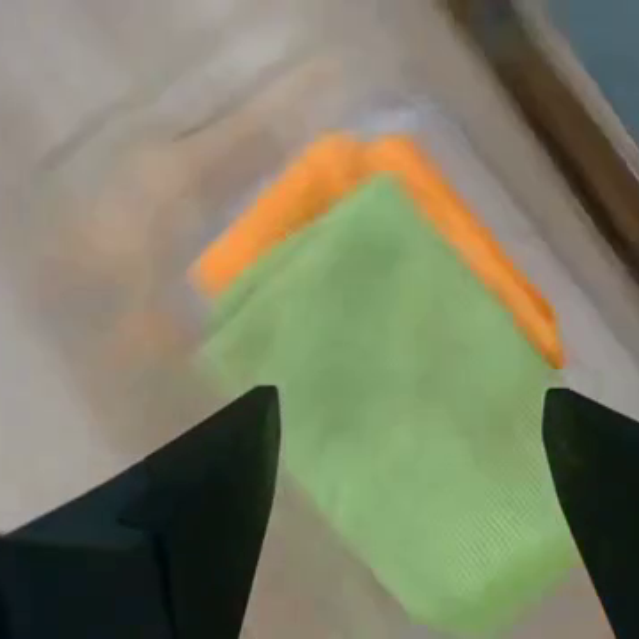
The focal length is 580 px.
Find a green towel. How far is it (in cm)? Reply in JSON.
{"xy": [398, 384], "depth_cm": 21.0}
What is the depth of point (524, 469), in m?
0.208
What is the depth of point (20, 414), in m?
0.258
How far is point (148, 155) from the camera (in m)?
0.259
